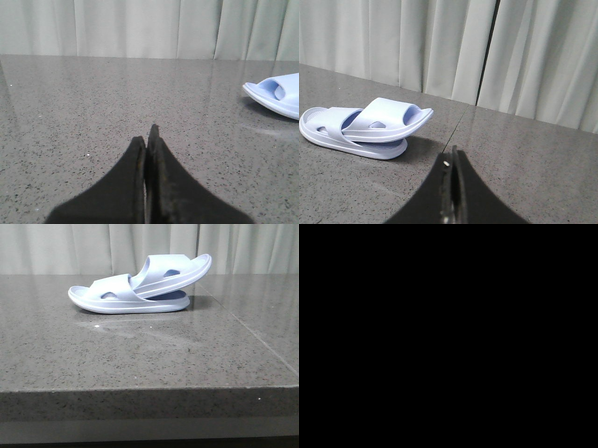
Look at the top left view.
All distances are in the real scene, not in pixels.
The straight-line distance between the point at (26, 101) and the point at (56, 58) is 337 mm.
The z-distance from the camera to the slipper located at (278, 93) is 376 mm.
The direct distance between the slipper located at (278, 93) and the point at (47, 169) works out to 354 mm.
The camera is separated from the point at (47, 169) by 241 mm.
